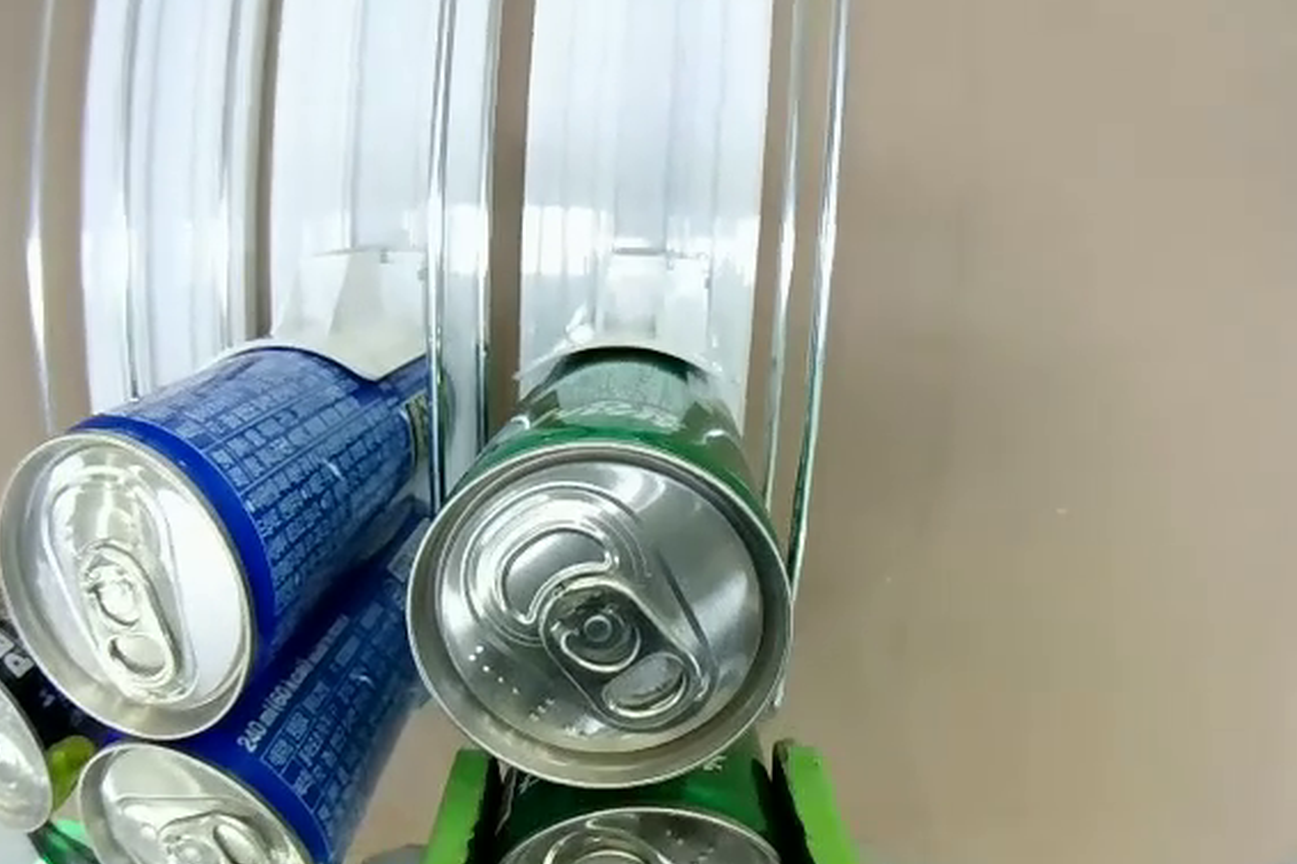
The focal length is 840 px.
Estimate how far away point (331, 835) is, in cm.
13.7
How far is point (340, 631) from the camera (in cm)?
16.8
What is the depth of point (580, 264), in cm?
22.1
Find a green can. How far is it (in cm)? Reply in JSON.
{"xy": [599, 590], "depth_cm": 10.8}
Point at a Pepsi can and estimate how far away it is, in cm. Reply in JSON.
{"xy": [177, 532], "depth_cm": 10.7}
